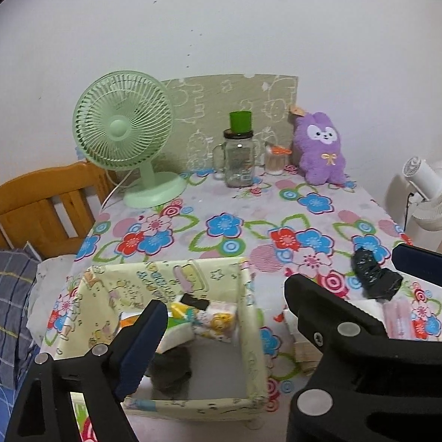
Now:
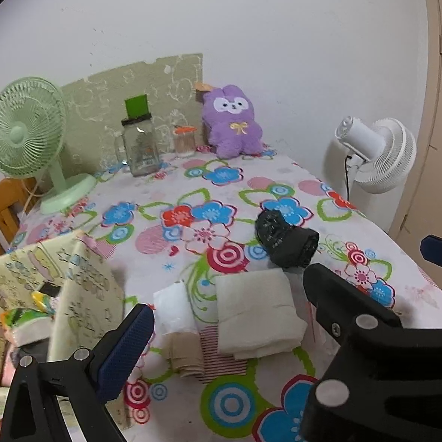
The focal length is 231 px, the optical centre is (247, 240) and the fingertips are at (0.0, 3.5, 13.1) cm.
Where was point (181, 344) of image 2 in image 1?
[311, 351]
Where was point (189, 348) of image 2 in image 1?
[316, 355]
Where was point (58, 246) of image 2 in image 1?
[215, 266]
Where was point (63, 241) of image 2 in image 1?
[222, 263]
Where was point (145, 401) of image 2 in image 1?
[274, 394]
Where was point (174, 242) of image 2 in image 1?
[287, 264]
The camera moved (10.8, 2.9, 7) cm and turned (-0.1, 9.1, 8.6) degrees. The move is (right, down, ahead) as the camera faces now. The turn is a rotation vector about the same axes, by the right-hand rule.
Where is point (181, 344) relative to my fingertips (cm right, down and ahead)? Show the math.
Match in image 1: (311, 351)
Lens distortion: too large to triangulate
Depth: about 17.3 cm
Right of the camera: about -5.6 cm
Down from the camera: about 8.7 cm
From the fingertips = (right, down, depth) - fingertips = (-5.6, 8.7, 17.3) - (0.0, 3.5, 13.1) = (-5.6, 5.2, 4.2) cm
Between the fingers? no
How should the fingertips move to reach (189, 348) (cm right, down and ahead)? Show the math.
Match in image 1: (316, 355)
Lens distortion: too large to triangulate
Depth: about 17.1 cm
Right of the camera: about -4.8 cm
Down from the camera: about 9.0 cm
From the fingertips = (right, down, depth) - fingertips = (-4.8, 9.0, 17.1) - (0.0, 3.5, 13.1) = (-4.8, 5.5, 4.0) cm
Between the fingers? no
